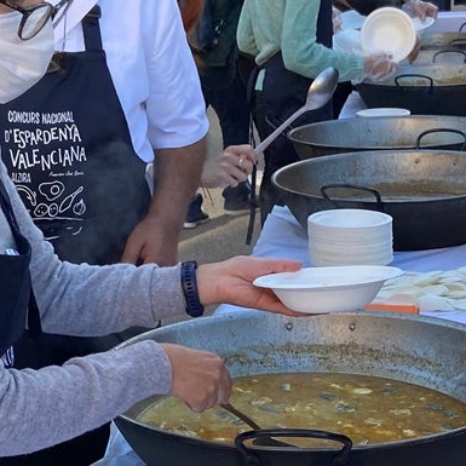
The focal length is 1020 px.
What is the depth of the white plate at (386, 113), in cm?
294.5
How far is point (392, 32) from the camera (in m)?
3.855
